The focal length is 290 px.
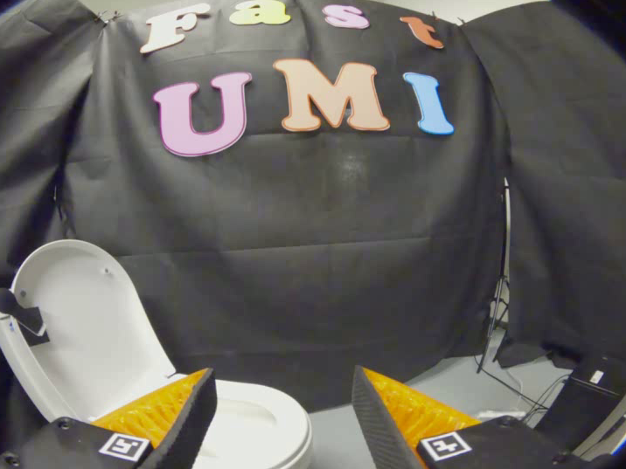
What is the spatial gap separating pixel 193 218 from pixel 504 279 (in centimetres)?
122.5

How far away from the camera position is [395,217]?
2.714 ft

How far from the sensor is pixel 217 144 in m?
0.739

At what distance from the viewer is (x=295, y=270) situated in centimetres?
78.2

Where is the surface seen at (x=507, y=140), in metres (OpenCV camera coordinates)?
(0.788, -0.463, 0.904)

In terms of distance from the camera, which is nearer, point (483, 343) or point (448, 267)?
point (448, 267)

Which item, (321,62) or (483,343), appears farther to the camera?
(483,343)

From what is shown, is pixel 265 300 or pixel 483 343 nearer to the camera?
pixel 265 300

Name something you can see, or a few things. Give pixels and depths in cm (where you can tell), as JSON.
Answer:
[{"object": "seat", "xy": [260, 437]}, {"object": "toilet", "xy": [217, 454]}, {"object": "floor", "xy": [469, 384], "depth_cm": 84.6}]

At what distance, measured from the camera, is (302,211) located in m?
0.782

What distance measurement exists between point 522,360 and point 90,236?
5.818 ft

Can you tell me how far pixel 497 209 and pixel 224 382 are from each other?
1.109 meters

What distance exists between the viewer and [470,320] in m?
0.987

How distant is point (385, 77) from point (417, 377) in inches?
50.18

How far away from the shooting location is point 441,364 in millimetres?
1024

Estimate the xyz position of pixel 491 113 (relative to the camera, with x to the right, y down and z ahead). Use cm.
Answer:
(71.8, -57.6, 88.5)

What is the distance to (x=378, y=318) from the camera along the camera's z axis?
32.98 inches

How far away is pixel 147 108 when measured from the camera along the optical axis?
0.710m
